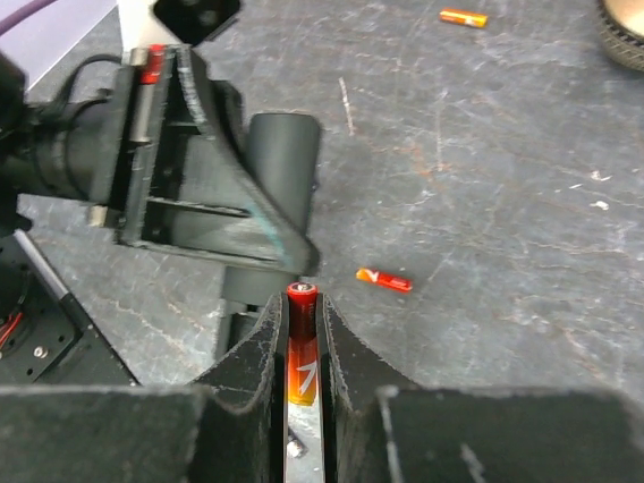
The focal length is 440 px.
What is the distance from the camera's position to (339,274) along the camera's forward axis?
1.200 ft

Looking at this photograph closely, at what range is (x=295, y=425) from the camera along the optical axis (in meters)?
0.330

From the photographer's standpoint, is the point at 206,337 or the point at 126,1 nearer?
the point at 126,1

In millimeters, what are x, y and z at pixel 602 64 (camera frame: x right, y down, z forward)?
(237, -150, 381)

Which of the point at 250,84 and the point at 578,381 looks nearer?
the point at 578,381

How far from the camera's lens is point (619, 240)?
326mm

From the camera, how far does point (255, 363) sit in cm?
8.9

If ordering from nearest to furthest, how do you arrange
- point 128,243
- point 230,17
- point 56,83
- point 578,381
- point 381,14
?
1. point 128,243
2. point 230,17
3. point 578,381
4. point 381,14
5. point 56,83

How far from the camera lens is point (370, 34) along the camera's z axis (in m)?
0.453

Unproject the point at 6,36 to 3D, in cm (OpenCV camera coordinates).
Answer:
(-41.1, -26.6, 56.3)

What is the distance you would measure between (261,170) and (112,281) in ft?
0.896

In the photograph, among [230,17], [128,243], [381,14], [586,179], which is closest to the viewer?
[128,243]

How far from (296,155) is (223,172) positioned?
36mm

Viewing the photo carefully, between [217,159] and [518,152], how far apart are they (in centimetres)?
26.5

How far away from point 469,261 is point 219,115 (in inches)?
8.53

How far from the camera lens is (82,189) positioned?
0.770 feet

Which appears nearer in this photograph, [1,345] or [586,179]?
[586,179]

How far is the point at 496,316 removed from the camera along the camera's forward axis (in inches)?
12.84

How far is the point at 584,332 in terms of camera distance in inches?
12.15

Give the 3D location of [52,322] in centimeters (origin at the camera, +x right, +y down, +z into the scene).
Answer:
(-25.2, 7.6, 40.2)

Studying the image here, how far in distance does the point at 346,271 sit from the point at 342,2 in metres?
0.303

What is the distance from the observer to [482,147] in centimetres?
37.8

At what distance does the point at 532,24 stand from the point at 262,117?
325mm
